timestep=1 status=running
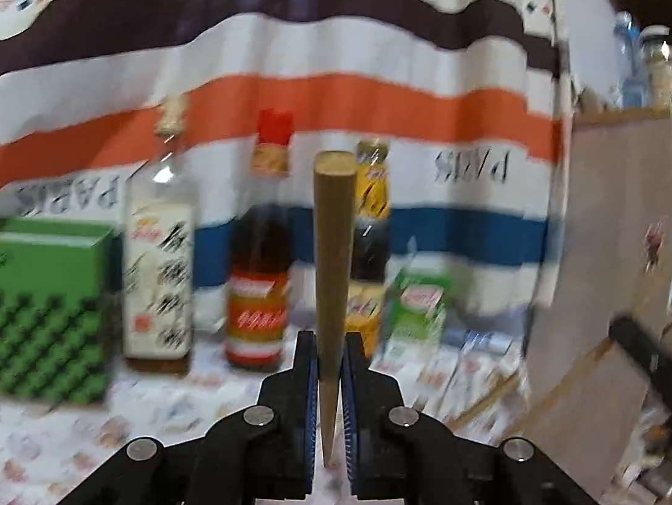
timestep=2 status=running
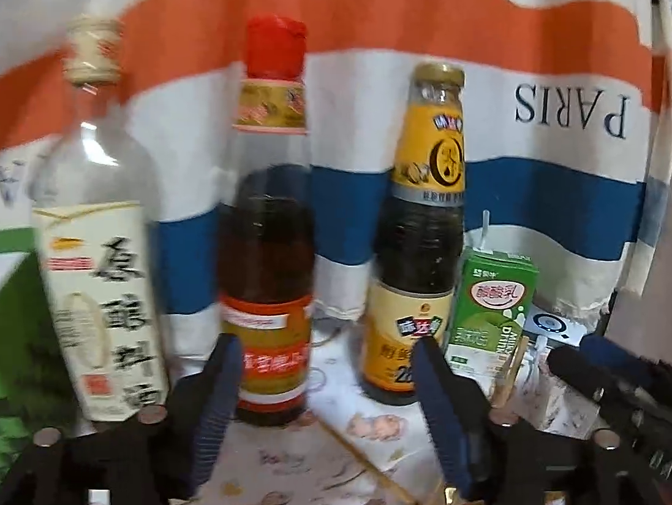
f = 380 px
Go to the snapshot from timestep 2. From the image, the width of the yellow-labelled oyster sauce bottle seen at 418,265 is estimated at six centimetres.
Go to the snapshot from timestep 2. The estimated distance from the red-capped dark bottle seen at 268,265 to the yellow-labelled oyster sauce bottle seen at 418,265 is nine centimetres.
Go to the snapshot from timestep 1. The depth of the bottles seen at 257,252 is thirty-five centimetres.
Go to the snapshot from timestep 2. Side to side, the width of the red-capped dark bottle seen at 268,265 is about five centimetres.
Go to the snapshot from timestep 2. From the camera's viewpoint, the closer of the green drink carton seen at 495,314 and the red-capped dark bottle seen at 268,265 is the red-capped dark bottle.
